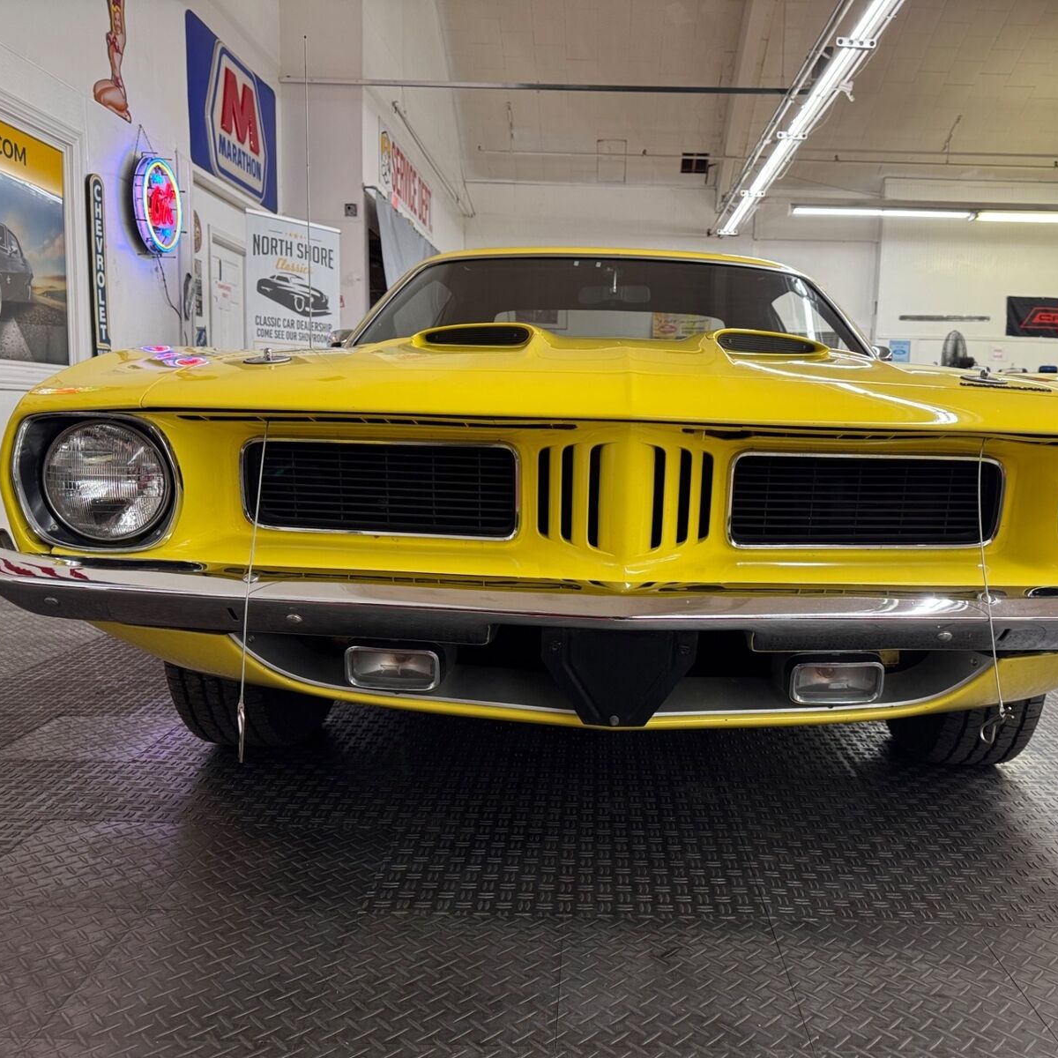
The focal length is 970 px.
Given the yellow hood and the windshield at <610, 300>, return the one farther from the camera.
That would be the windshield.
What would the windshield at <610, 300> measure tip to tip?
Estimated 1.12 m.
